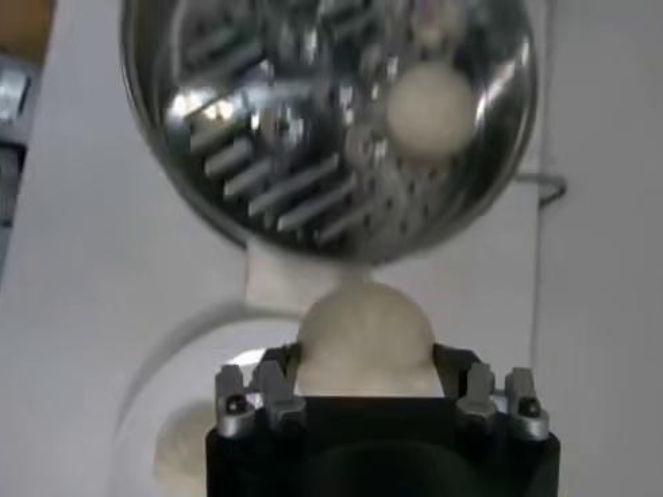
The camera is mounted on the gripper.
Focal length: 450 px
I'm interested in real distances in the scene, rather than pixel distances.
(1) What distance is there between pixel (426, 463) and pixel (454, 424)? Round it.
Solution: Pixel (426, 463) and pixel (454, 424) are 3 cm apart.
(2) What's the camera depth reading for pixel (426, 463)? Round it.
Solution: Pixel (426, 463) lies at roughly 13 cm from the camera.
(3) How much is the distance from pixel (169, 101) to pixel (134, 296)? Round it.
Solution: Pixel (134, 296) lies at a distance from pixel (169, 101) of about 22 cm.
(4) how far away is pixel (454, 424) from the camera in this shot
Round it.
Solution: From the lens, pixel (454, 424) is about 15 cm away.
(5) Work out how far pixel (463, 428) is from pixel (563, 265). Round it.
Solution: The distance of pixel (463, 428) from pixel (563, 265) is about 47 cm.
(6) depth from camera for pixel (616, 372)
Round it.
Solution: The camera is separated from pixel (616, 372) by 44 cm.
